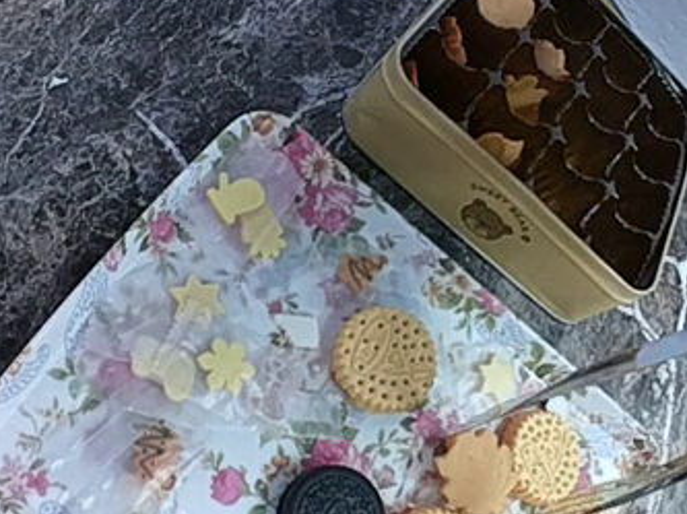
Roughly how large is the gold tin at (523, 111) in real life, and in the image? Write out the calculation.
Physical size ≈ 17.9 cm
Edge pixels: (421, 18), (667, 242)
Size in pixels = √((667 - 421)² + (242 - 18)²) = 333 px
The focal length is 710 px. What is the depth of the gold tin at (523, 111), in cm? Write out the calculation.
Depth = focal length × physical size / size in pixels = 710 × 17.9 / 333 = 38.2 cm
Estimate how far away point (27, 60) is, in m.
0.277
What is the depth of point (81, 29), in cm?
29.7
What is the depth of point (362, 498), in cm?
27.6
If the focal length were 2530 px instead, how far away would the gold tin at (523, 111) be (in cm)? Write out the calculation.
Depth = focal length × physical size / size in pixels = 2530 × 17.9 / 333 = 136.0 cm
